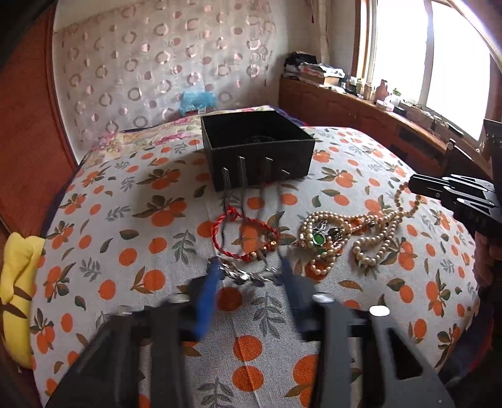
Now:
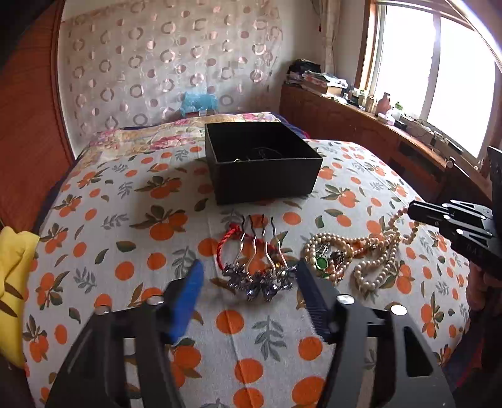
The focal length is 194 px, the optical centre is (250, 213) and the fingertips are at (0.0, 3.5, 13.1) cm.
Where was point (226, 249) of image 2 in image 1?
[224, 230]
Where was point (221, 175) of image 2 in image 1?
[216, 161]
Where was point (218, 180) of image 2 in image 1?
[213, 165]
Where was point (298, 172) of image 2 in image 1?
[292, 154]
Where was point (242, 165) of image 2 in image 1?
[236, 149]
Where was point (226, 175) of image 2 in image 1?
[221, 160]
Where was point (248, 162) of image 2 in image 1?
[241, 146]
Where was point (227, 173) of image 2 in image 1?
[221, 158]
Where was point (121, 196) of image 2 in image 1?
[124, 190]
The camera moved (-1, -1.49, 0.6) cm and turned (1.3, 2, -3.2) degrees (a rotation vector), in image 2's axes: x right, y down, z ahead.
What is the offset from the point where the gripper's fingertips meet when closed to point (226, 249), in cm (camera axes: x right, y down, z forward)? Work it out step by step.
Match in image 1: (224, 230)
Lens distortion: small
Without the rotation = (224, 230) rotated by (-1.3, -2, 3.2) degrees = (216, 233)
Parallax in y = 233 − 249 = -16 px
Pixels from centre = 233 − 213 = 20 px
Depth = (focal length × move down − pixels from centre × move ahead) / parallax = (194 × (-1.49) − 20 × 0.6) / (-16) = (-289.06 − 12) / (-16) = -301.06 / (-16) = 18.8 cm
Right of the camera = (x − centre x) × depth / focal length = (226 − 250) × 18.8 / 194 = -2.3 cm
Down from the camera = (y − centre y) × depth / focal length = (249 − 213) × 18.8 / 194 = 3.5 cm
Offset = (right, down, depth) − fingertips = (-2.3, 3.5, 18.8) − (0.0, 3.5, 13.1) = (-2.3, 0.0, 5.7) cm
Between the fingers? no
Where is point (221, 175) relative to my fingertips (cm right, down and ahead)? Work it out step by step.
Match in image 1: (216, 161)
Lens distortion: too large to triangulate
Estimated depth ≈ 19.0 cm
Right of the camera = (x − centre x) × depth / focal length = (221 − 250) × 19.0 / 194 = -2.8 cm
Down from the camera = (y − centre y) × depth / focal length = (175 − 213) × 19.0 / 194 = -3.7 cm
Offset = (right, down, depth) − fingertips = (-2.8, -3.7, 19.0) − (0.0, 3.5, 13.1) = (-2.8, -7.2, 5.9) cm
Between the fingers? no
